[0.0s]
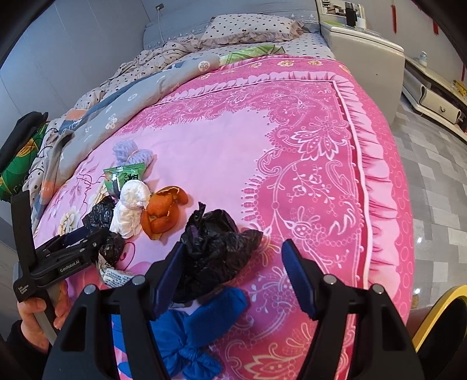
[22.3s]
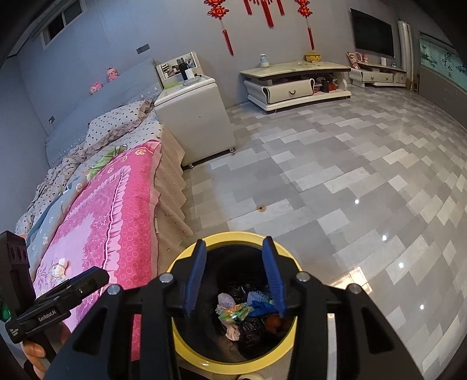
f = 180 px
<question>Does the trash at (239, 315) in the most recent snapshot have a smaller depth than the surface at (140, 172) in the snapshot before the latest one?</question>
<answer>Nope</answer>
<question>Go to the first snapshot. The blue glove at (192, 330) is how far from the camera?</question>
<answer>11.1 centimeters</answer>
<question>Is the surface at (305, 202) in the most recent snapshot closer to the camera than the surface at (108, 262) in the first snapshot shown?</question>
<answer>Nope</answer>
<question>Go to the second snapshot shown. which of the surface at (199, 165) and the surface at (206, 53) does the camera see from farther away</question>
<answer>The surface at (206, 53)</answer>
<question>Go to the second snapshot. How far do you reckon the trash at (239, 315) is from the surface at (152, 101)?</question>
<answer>196.3 centimeters</answer>
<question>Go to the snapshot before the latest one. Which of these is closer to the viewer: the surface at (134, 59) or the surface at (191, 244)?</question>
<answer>The surface at (191, 244)</answer>
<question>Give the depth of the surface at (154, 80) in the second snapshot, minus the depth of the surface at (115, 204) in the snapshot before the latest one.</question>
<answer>124.6 centimeters</answer>
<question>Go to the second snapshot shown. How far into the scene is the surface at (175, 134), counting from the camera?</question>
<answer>117.0 centimeters</answer>
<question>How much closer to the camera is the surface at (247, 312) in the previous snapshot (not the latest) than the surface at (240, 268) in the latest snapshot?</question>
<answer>28.8 centimeters</answer>
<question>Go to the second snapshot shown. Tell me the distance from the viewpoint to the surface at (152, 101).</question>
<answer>154.7 centimeters</answer>
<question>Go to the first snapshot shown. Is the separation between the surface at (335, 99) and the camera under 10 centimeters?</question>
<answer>Nope</answer>
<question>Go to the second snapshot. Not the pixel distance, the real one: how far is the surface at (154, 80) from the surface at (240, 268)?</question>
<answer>197.6 centimeters</answer>
